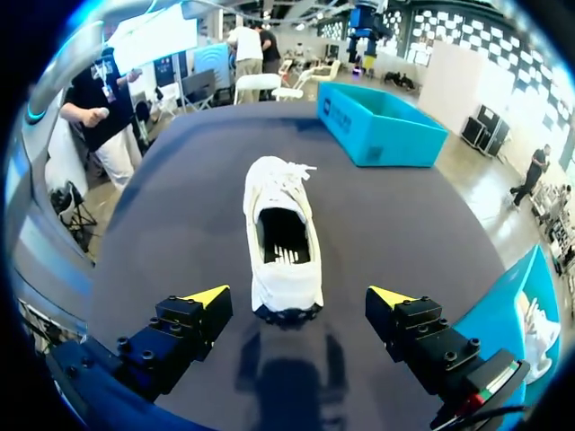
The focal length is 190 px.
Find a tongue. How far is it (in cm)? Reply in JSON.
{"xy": [278, 199], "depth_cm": 21.1}
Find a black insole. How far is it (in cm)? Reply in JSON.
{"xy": [284, 229], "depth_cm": 26.0}
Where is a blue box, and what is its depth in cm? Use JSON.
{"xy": [380, 130], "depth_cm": 36.0}
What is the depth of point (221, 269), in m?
0.258
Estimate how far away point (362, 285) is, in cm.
25.6
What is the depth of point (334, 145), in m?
0.497
